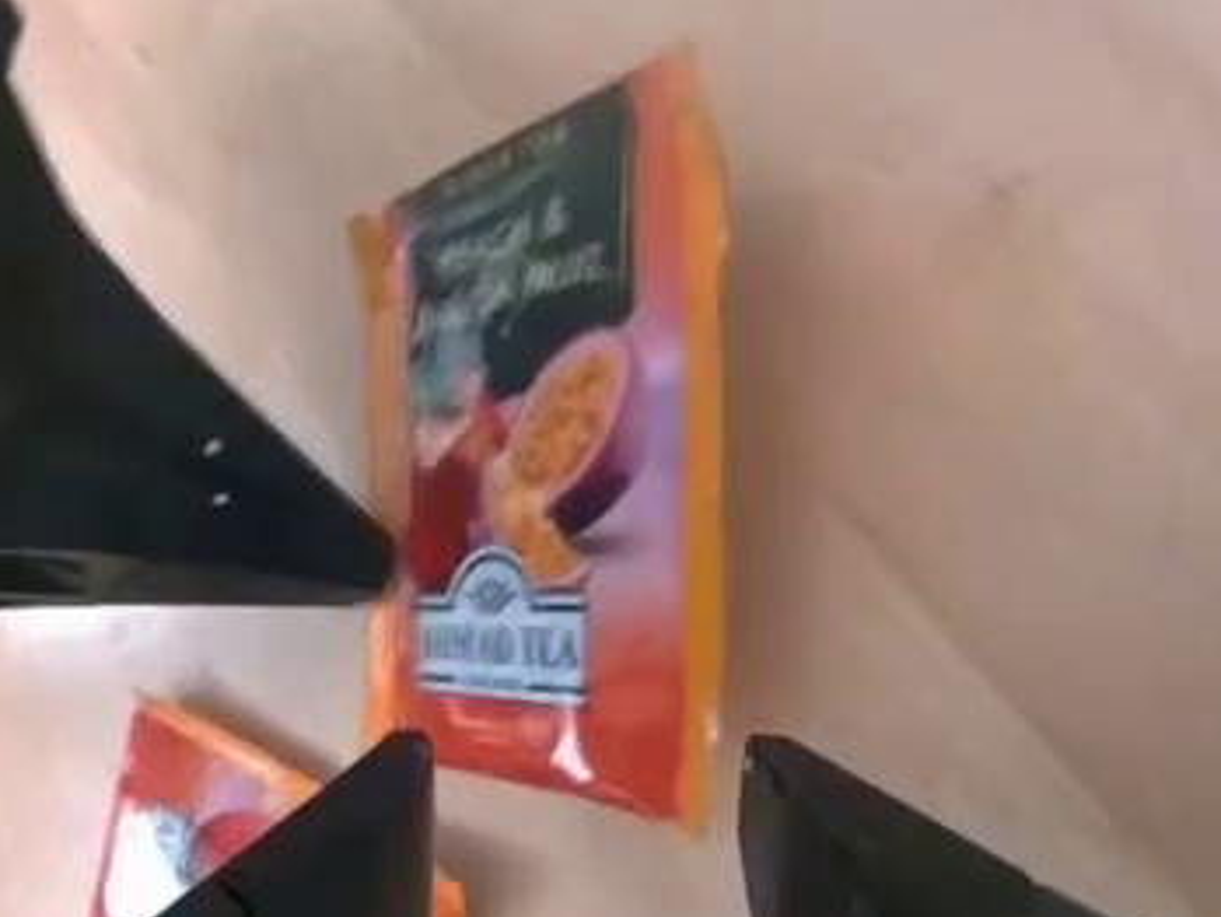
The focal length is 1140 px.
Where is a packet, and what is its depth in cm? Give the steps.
Location: (537, 264)
Edges: (537, 124), (537, 782)
Apparent span = 782 - 124 = 658 px
Physical span: about 7.6 cm
Depth = focal length * physical span / apparent span = 1140 * 7.6 / 658 = 13.2 cm
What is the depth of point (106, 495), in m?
0.131
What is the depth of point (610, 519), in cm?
12.3
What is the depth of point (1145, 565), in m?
0.099
